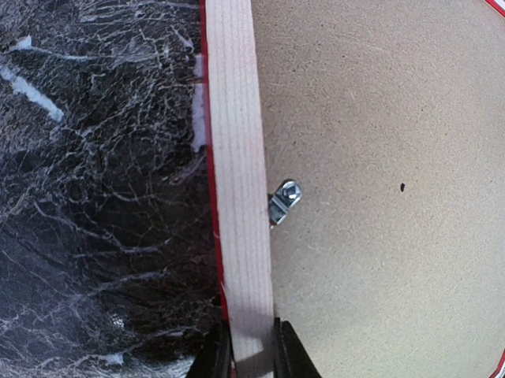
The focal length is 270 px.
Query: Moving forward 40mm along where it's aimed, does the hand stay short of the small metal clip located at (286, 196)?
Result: No.
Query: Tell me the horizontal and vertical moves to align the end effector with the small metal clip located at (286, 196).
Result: 12mm to the right and 47mm up should do it.
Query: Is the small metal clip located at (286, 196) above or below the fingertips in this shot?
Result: In the shot, the small metal clip located at (286, 196) is above the fingertips.
